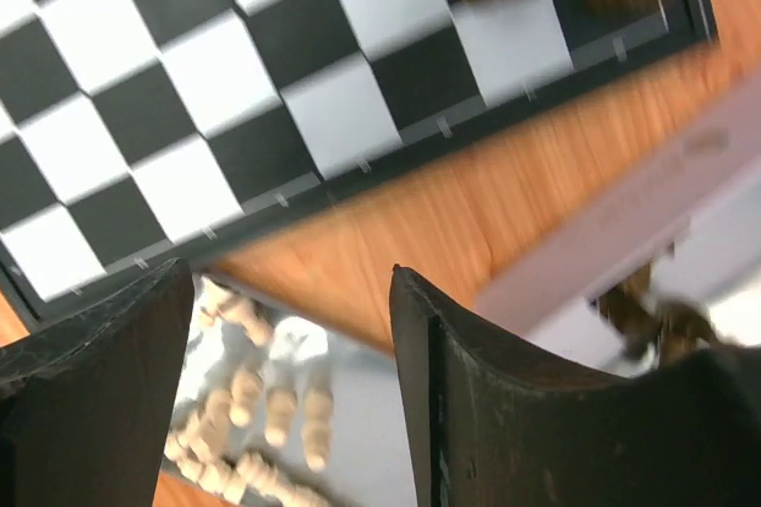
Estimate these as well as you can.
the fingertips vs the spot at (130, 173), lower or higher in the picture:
Lower
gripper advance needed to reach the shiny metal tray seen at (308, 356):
3.2 centimeters
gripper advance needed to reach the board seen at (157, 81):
9.2 centimeters
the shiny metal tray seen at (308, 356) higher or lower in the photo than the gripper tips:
Lower
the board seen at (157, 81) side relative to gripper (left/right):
Left
